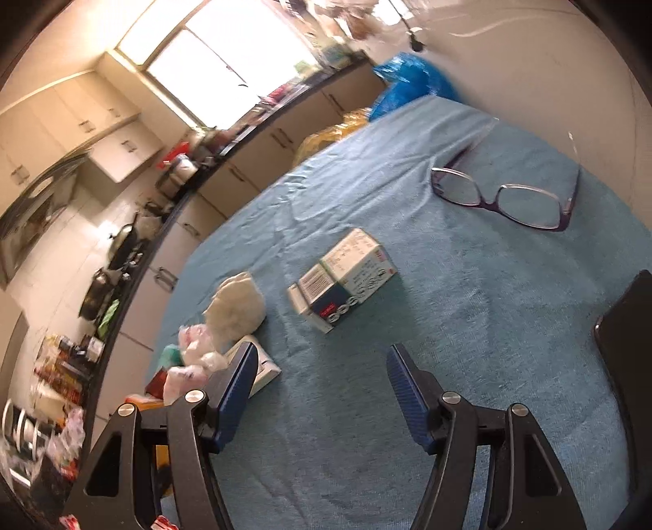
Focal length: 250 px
The width of the barcode located at [316, 280] is 23 mm.
In this image, the depth of the barcode located at [316, 280] is roughly 189 mm.
